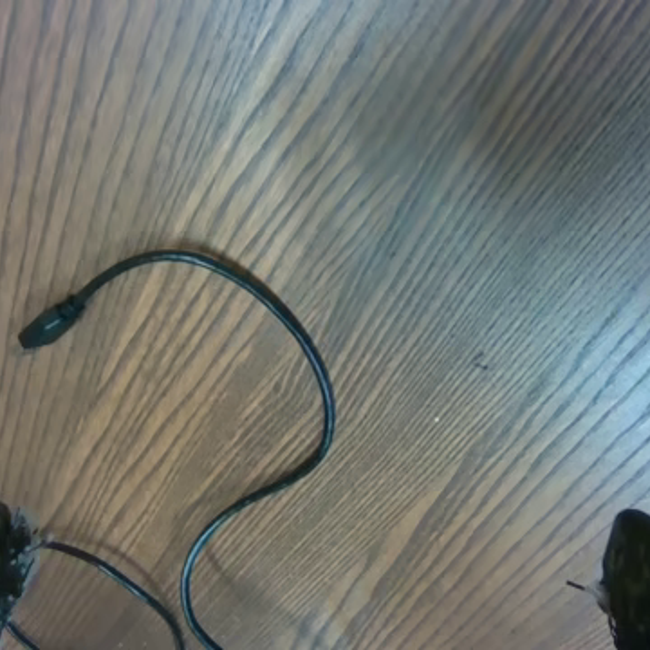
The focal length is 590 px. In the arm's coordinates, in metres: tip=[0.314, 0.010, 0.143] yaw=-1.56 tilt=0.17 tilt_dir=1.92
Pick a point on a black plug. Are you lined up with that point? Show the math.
Black plug: pixel (58, 318)
Going straight down, the gripper lands at: (388, 230)
Offset right in the picture: about -0.153 m
Offset up in the picture: about -0.052 m
Picture right, in the arm's axes = (cos(yaw), sin(yaw)) = (cos(-1.56), sin(-1.56)) = (0.011, -1.000)
Picture up, in the arm's axes = (-sin(yaw), cos(yaw)) = (1.000, 0.011)
Move = offset right * picture right + offset up * picture up = -0.153 * (0.011, -1.000) + (-0.052) * (1.000, 0.011) = (-0.054, 0.152) m
Target = tip + move = (0.314, 0.010) + (-0.054, 0.152) = (0.260, 0.162) m
Distance to move = sqrt((-0.054)^2 + 0.152^2) = 0.161 m
Lined up (within 0.02 m)? 0.161 >= 0.02, so no
